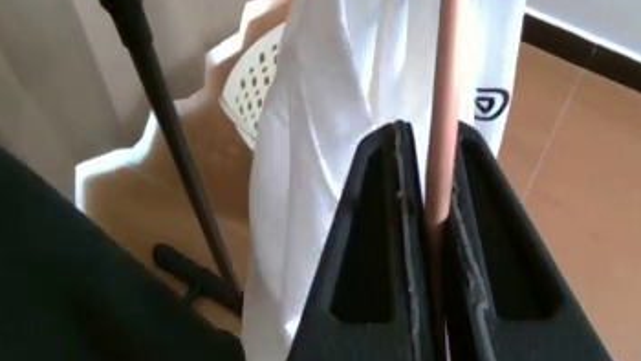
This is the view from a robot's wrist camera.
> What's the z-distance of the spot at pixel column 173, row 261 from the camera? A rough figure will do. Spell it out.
One hundred fifteen centimetres.
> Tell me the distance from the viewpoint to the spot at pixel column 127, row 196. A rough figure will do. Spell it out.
One hundred twenty-five centimetres.
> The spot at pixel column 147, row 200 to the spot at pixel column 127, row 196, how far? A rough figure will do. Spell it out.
Four centimetres.
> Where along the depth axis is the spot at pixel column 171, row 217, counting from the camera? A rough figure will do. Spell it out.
One hundred twenty-two centimetres.
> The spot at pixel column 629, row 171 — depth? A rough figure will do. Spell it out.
One hundred twenty-four centimetres.
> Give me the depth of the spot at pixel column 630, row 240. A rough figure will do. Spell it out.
One hundred sixteen centimetres.
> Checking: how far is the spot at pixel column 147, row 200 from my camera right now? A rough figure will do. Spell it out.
One hundred twenty-four centimetres.
